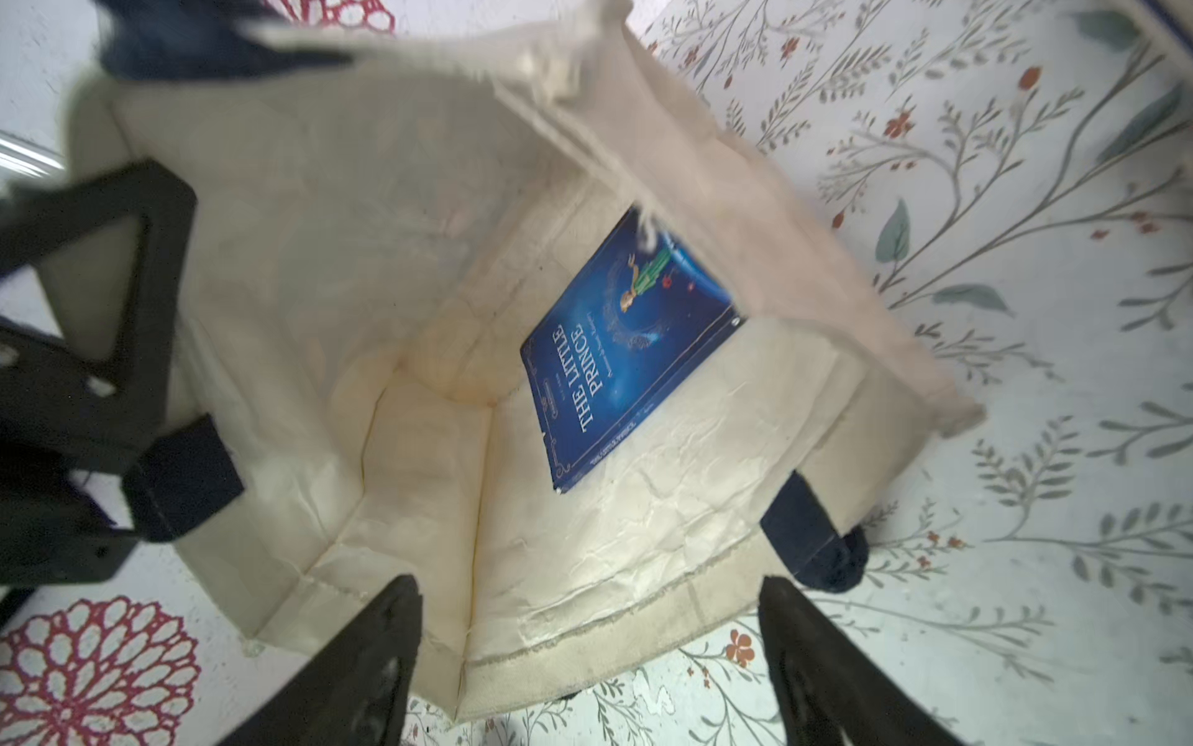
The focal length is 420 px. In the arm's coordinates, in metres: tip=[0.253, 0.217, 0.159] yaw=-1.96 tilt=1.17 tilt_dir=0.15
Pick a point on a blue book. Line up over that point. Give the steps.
Blue book: pixel (629, 349)
Where the gripper would land: (860, 595)
Error right in the image ≈ -0.097 m
Error up in the image ≈ 0.136 m
Image right, in the arm's axes = (cos(yaw), sin(yaw)) = (cos(-1.96), sin(-1.96)) = (-0.379, -0.925)
Image up, in the arm's axes = (-sin(yaw), cos(yaw)) = (0.925, -0.379)
Move = error right * image right + error up * image up = -0.097 * (-0.379, -0.925) + 0.136 * (0.925, -0.379) = (0.163, 0.038) m
New position = tip + move = (0.253, 0.217) + (0.163, 0.038) = (0.416, 0.255) m
Distance to move = sqrt(0.163^2 + 0.038^2) = 0.167 m
Lined up to begin with (within 0.02 m)? 0.167 >= 0.02, so no
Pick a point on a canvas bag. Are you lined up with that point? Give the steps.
Canvas bag: pixel (309, 258)
Where the gripper would land: (860, 595)
Error right in the image ≈ -0.135 m
Error up in the image ≈ 0.137 m
Image right, in the arm's axes = (cos(yaw), sin(yaw)) = (cos(-1.96), sin(-1.96)) = (-0.379, -0.925)
Image up, in the arm's axes = (-sin(yaw), cos(yaw)) = (0.925, -0.379)
Move = error right * image right + error up * image up = -0.135 * (-0.379, -0.925) + 0.137 * (0.925, -0.379) = (0.178, 0.073) m
New position = tip + move = (0.253, 0.217) + (0.178, 0.073) = (0.431, 0.290) m
Distance to move = sqrt(0.178^2 + 0.073^2) = 0.192 m
Lined up (within 0.02 m)? 0.192 >= 0.02, so no
